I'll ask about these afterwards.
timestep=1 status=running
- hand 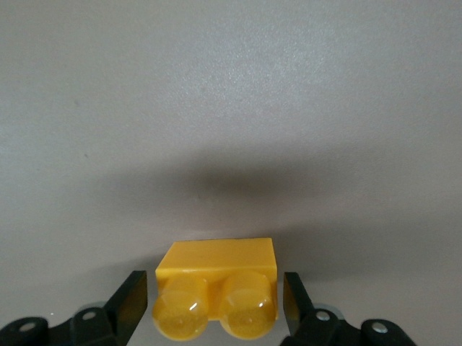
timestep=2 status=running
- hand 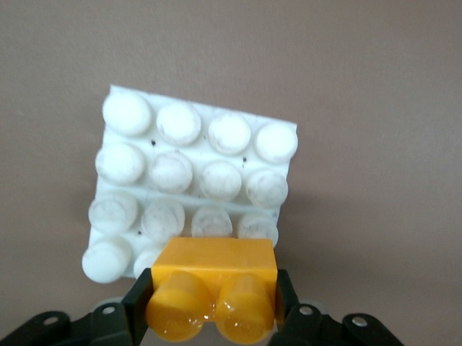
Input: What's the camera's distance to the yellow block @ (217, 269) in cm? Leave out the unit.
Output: 13.8
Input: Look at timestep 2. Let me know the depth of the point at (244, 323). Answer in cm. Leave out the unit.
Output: 12.3
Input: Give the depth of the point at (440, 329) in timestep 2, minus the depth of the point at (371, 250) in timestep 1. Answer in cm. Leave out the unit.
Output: 7.3
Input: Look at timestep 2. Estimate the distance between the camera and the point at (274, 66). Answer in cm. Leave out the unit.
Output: 19.8
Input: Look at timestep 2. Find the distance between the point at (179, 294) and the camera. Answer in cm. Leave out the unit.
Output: 12.5
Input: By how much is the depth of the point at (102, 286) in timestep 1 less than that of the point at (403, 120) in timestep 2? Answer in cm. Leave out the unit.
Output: 3.0
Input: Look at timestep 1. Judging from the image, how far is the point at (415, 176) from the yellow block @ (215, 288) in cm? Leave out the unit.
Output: 13.2
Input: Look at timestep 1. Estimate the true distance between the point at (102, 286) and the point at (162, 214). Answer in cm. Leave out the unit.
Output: 6.6
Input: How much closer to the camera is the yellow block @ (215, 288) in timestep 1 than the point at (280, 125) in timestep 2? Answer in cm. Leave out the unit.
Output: 4.0
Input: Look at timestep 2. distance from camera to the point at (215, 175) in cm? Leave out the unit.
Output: 17.8
